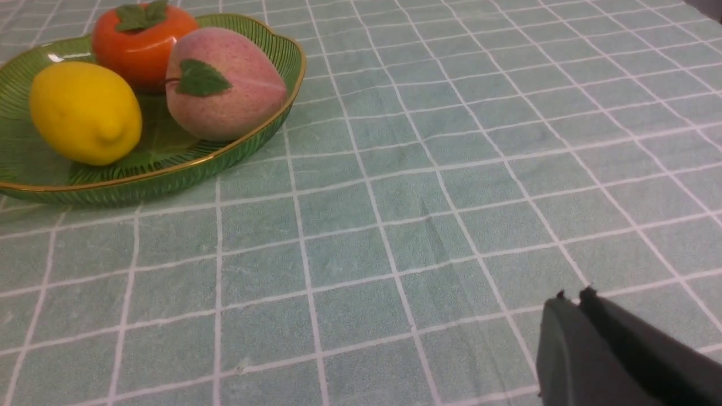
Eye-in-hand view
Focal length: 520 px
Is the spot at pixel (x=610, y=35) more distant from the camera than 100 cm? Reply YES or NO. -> NO
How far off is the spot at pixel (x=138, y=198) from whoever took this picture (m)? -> It's roughly 0.35 m from the lens.
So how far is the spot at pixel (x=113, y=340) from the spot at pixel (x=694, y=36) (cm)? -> Around 53 cm, point to point.
